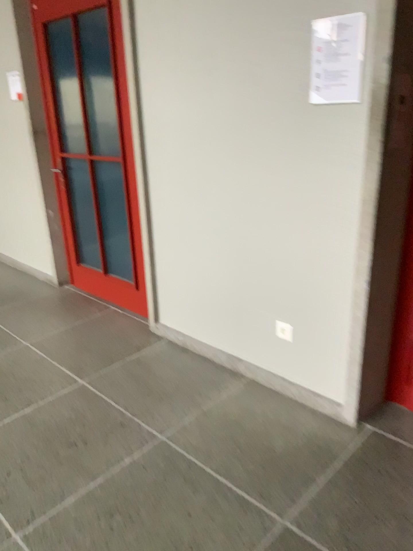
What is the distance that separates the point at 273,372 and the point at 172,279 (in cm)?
85

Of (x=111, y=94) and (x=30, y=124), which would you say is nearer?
(x=111, y=94)

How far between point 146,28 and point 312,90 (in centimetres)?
108

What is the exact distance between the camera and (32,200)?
13.0 ft

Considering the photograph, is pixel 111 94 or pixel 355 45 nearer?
pixel 355 45

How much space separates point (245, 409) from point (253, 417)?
8 cm

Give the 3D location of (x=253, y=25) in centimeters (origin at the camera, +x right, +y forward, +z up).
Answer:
(21, 195, 104)

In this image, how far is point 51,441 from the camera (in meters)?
2.09

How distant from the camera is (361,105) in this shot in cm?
171

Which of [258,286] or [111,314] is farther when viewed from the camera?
[111,314]

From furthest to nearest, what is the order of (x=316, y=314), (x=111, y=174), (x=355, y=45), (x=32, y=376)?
(x=111, y=174)
(x=32, y=376)
(x=316, y=314)
(x=355, y=45)

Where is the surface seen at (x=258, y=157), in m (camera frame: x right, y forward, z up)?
(0.25, 2.13, 0.52)

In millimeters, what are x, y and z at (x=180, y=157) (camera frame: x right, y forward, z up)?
(-136, 2494, 615)

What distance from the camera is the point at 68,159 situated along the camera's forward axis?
345 centimetres

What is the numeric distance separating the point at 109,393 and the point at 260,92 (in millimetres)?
1679

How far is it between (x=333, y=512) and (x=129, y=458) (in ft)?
2.81

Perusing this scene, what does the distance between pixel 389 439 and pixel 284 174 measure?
1.27m

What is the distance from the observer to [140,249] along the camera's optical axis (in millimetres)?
2969

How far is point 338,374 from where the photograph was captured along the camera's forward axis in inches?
83.3

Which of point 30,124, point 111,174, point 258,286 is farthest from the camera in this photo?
point 30,124

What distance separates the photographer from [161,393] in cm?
241

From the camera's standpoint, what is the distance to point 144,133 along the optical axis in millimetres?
2639

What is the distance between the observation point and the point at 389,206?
5.94 ft
